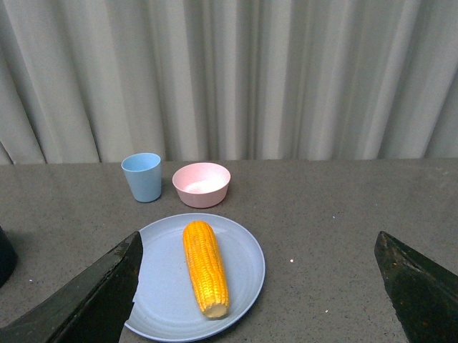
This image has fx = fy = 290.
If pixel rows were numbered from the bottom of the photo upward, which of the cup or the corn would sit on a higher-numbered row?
the cup
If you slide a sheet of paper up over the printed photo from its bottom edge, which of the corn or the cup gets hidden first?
the corn
